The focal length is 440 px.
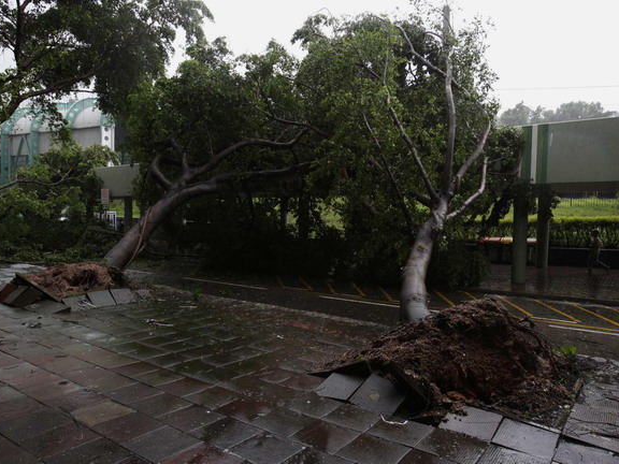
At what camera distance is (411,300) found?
648 cm

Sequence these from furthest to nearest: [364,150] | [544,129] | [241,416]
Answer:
[544,129] > [364,150] > [241,416]

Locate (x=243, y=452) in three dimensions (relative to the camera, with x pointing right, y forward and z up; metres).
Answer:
(-0.44, 2.89, -1.46)

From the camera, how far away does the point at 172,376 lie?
4303 millimetres

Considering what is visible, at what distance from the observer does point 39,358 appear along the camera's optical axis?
474 cm

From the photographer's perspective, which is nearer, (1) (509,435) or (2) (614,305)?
(1) (509,435)

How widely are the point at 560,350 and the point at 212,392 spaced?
12.9 ft

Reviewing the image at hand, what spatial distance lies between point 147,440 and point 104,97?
1281 cm

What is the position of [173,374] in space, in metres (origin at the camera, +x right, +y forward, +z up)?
(-1.36, 4.37, -1.42)

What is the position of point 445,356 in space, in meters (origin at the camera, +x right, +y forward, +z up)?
(1.27, 4.10, -1.16)

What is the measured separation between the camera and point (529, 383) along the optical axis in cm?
406

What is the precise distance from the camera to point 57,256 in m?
15.1

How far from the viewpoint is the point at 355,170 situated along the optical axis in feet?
35.4

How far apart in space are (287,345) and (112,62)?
413 inches

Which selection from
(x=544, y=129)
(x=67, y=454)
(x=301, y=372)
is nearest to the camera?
(x=67, y=454)

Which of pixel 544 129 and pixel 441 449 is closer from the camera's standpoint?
pixel 441 449

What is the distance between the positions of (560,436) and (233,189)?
13377 millimetres

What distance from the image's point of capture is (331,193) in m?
11.6

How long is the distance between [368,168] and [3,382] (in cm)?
794

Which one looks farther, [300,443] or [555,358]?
[555,358]

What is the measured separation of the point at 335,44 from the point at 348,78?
1745 millimetres

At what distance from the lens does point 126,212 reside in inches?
916

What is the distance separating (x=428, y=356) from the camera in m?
4.06
